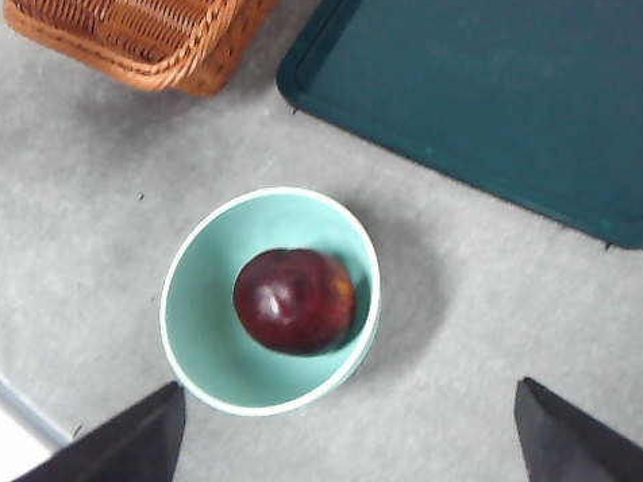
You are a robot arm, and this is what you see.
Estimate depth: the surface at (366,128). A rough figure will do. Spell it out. Thirty-eight centimetres
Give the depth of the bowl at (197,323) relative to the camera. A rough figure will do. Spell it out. Thirty-four centimetres
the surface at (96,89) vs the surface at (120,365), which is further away The surface at (96,89)
